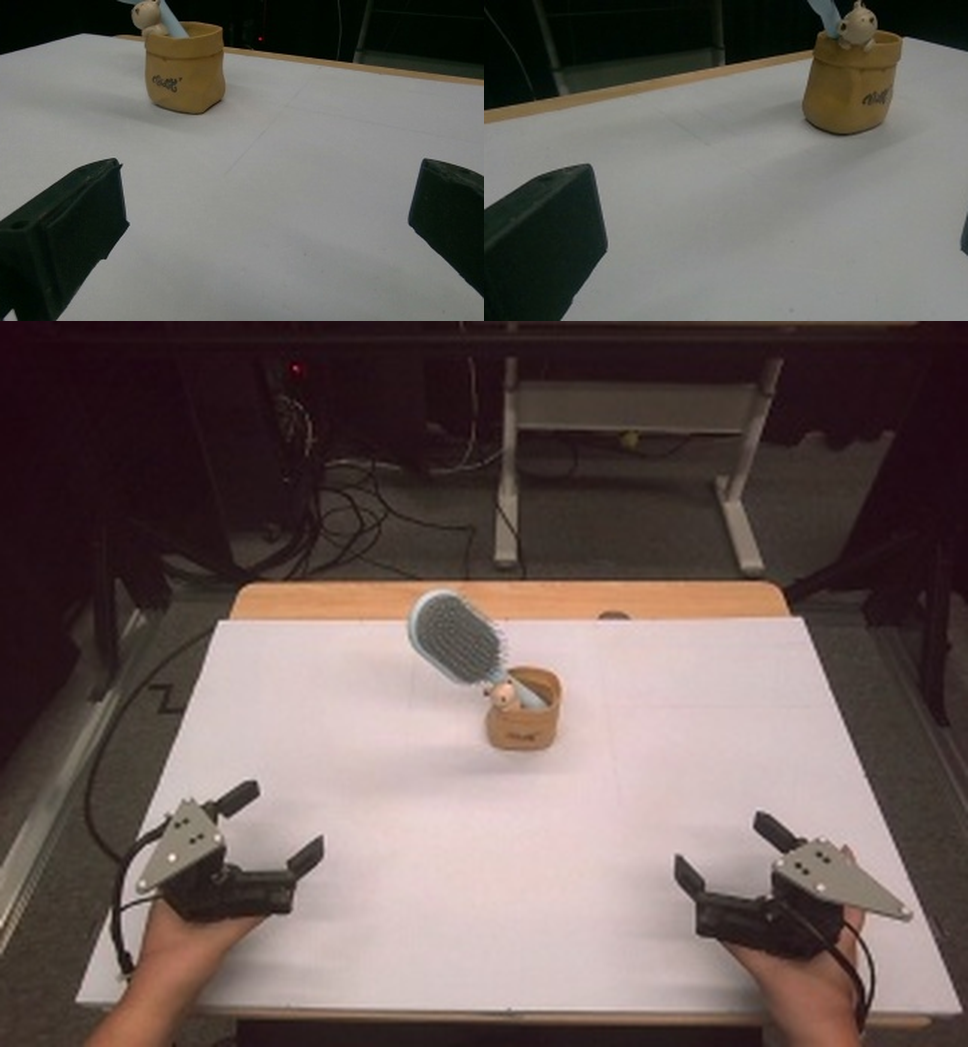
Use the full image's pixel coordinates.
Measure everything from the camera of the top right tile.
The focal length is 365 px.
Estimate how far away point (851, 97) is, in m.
0.310
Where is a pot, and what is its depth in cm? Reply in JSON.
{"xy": [851, 80], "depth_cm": 30.3}
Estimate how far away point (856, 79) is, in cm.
30.2
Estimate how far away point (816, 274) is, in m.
0.191
